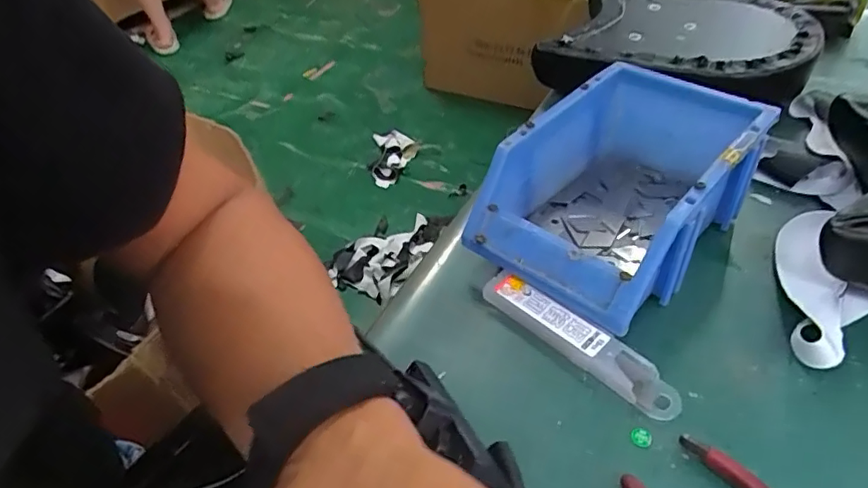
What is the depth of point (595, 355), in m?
0.319
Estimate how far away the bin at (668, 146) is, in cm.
37.1
